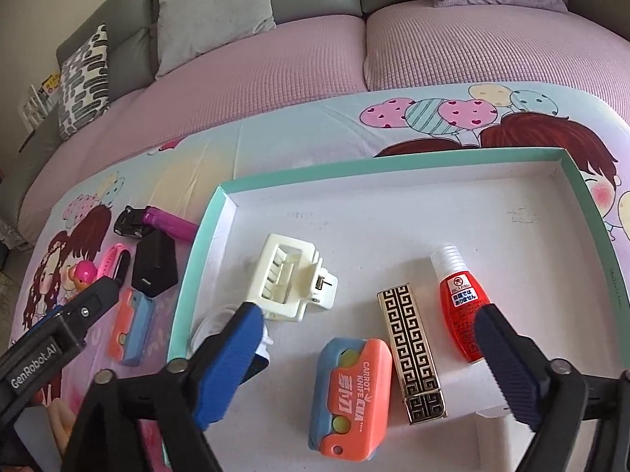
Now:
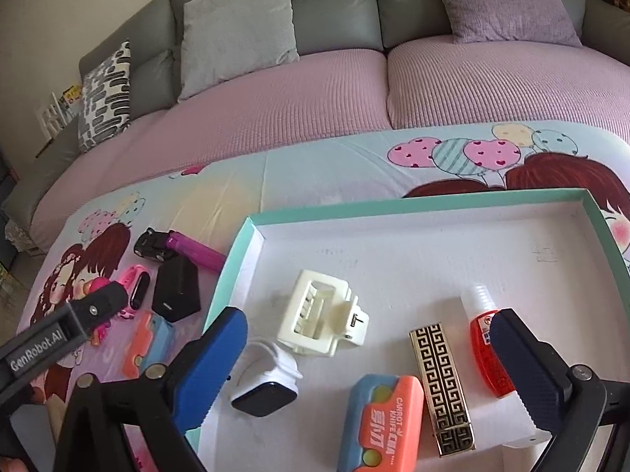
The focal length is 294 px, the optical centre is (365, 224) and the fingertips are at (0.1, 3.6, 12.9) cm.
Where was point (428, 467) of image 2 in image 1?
[398, 434]
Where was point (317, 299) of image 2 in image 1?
[286, 263]
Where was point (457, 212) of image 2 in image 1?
[429, 172]
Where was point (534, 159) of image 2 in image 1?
[511, 119]
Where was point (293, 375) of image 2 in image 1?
[265, 342]
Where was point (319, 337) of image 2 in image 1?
[287, 301]
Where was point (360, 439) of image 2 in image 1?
[329, 405]
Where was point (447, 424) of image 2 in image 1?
[416, 390]
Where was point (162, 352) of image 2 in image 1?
[143, 327]
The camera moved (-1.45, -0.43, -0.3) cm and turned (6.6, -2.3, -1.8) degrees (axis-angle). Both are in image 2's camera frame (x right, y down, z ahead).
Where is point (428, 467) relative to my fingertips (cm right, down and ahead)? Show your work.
Match in image 1: (398, 434)
Lens distortion: too large to triangulate
Depth: about 12.0 cm
Right of the camera: about 3.5 cm
Down from the camera: about 13.7 cm
From the fingertips = (right, down, depth) - fingertips = (3.5, 13.7, 12.0) - (0.1, 3.6, 12.9) = (3.4, 10.1, -0.9) cm
Between the fingers? no
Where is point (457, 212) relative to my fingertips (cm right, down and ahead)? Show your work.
Match in image 1: (429, 172)
Lens distortion: too large to triangulate
Depth: about 21.9 cm
Right of the camera: about 7.1 cm
Down from the camera: about -0.9 cm
From the fingertips = (right, down, depth) - fingertips = (7.1, -0.9, 21.9) - (0.1, 3.6, 12.9) = (7.0, -4.5, 9.0) cm
Between the fingers? no
